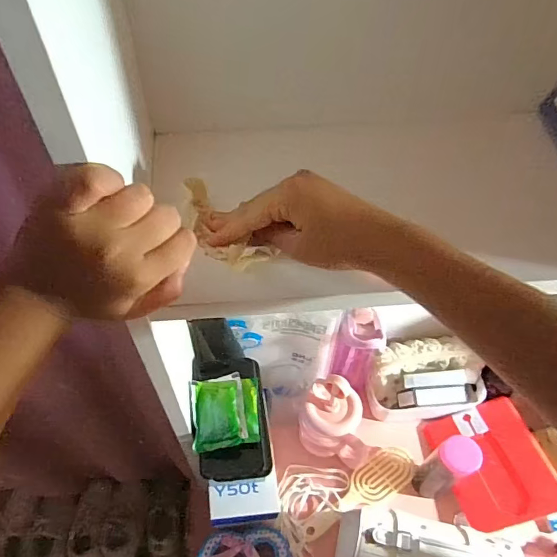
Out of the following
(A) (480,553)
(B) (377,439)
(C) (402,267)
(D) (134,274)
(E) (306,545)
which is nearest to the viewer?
(D) (134,274)

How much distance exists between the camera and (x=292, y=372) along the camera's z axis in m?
0.75

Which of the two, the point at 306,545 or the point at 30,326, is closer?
the point at 30,326

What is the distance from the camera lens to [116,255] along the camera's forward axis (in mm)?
246

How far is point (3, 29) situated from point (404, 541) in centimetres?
56.6

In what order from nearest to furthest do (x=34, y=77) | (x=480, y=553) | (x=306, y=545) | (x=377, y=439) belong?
1. (x=34, y=77)
2. (x=480, y=553)
3. (x=306, y=545)
4. (x=377, y=439)

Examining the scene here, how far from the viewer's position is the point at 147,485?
1.20 meters

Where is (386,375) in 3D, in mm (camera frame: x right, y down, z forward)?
(182, 172, 750)

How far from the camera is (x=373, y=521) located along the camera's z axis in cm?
50.7

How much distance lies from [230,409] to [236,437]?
0.04 meters

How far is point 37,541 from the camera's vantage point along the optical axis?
42.10 inches

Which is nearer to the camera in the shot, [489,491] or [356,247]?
[356,247]

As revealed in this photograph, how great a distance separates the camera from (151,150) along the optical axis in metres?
0.46

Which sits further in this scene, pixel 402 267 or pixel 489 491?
pixel 489 491

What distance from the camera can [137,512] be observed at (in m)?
1.16

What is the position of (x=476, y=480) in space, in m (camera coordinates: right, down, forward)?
(0.324, 0.332, 0.691)

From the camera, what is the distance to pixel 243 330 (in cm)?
64.8

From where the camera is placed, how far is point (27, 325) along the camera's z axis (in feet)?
0.85

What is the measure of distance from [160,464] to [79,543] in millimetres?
302

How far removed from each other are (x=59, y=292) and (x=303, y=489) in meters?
0.56

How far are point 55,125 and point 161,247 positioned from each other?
7.9cm

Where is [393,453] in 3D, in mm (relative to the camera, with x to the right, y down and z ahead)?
(196, 303, 726)

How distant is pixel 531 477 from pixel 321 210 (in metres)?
0.60
